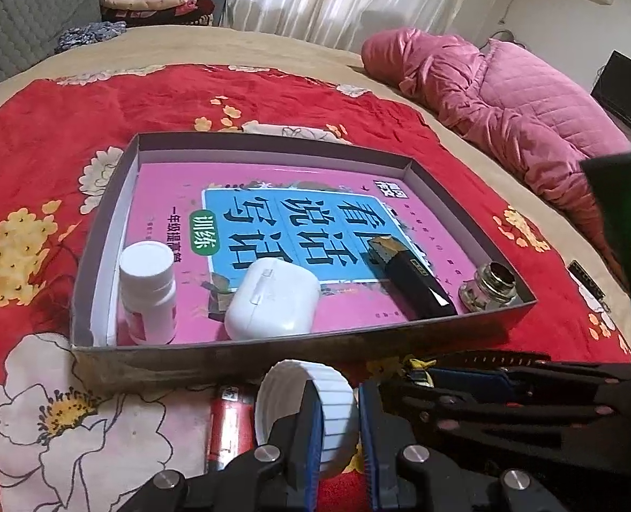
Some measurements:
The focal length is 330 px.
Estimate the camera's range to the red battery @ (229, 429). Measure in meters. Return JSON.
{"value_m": 0.128}
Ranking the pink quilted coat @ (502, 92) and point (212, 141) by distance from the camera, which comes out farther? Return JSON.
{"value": "pink quilted coat @ (502, 92)"}
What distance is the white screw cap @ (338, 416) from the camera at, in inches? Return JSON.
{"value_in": 4.0}
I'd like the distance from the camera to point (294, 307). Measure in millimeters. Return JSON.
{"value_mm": 165}
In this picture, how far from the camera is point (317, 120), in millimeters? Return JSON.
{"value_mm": 451}
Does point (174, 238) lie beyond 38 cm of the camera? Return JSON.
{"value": false}
